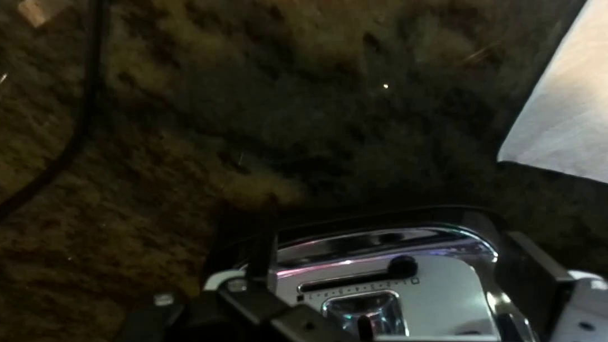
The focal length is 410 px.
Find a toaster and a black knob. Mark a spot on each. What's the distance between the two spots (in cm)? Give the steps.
Toaster: pixel (444, 297), depth ≈ 18.0 cm
Black knob: pixel (403, 267), depth ≈ 19.0 cm
Offset in the image plane ≈ 2.0 cm
Depth offset = 19.0 - 18.0 = 1.0 cm
Total distance = sqrt(offset in the image plane^2 + depth offset^2) = sqrt(2.0^2 + 1.0^2) = 2.2 cm
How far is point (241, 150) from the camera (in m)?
0.209
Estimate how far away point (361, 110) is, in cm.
19.8
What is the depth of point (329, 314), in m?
0.184
